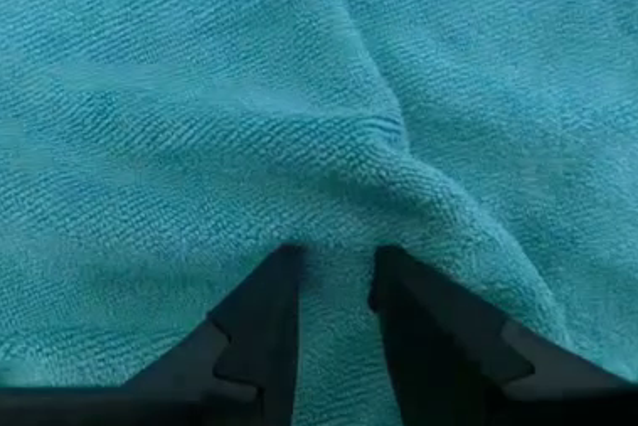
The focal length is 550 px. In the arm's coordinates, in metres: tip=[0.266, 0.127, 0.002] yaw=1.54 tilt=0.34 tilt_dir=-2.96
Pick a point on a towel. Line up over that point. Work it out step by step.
Towel: at (329, 233)
Where the gripper would land: (341, 269)
Offset right in the picture ≈ -0.003 m
Offset up in the picture ≈ 0.008 m
Picture right, in the arm's axes = (cos(yaw), sin(yaw)) = (cos(1.54), sin(1.54)) = (0.031, 1.000)
Picture up, in the arm's axes = (-sin(yaw), cos(yaw)) = (-1.000, 0.031)
Move = offset right · picture right + offset up · picture up = -0.003 · (0.031, 1.000) + 0.008 · (-1.000, 0.031) = (-0.008, -0.003) m
Goal = tip + move = (0.266, 0.127) + (-0.008, -0.003) = (0.258, 0.124) m
Length of the move = √((-0.008)² + (-0.003)²) = 0.009 m
Lined up before the move (within 0.02 m)? 0.009 < 0.02, so yes
